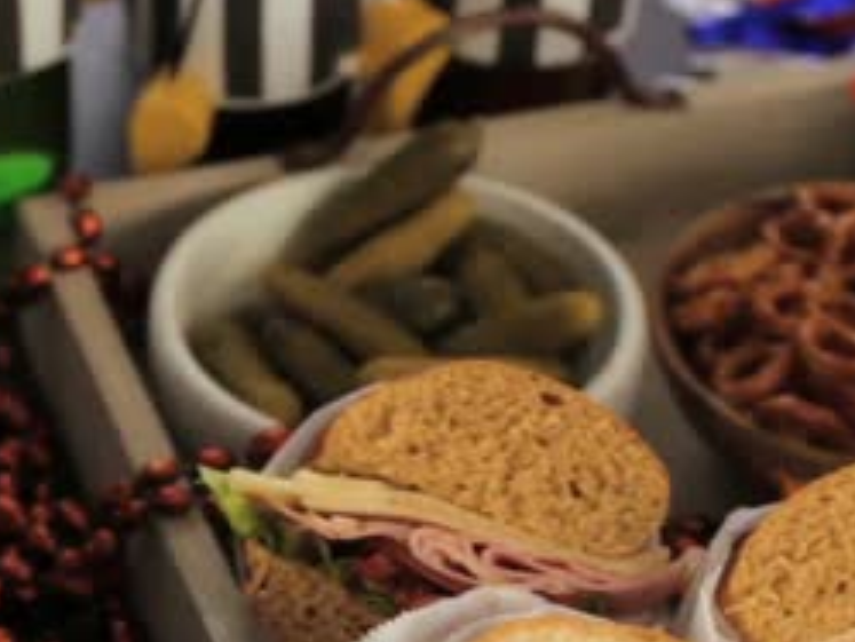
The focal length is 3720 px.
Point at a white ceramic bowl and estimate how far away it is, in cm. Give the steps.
Location: (259, 242)
Endpoints: (149, 307), (633, 279)
Span in the image = sqrt((633 - 149)**2 + (307 - 279)**2) = 485 px
Physical span ~ 11.9 cm
Distance = focal length * physical span / span in the image = 3720 * 11.9 / 485 = 91.3 cm
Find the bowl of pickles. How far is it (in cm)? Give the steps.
Location: (382, 290)
Endpoints: (149, 317), (626, 266)
Span in the image = sqrt((626 - 149)**2 + (317 - 266)**2) = 480 px
Physical span ~ 11.7 cm
Distance = focal length * physical span / span in the image = 3720 * 11.7 / 480 = 90.7 cm
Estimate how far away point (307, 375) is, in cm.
88.5
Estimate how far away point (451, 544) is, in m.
0.79
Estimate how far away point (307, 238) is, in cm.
92.5
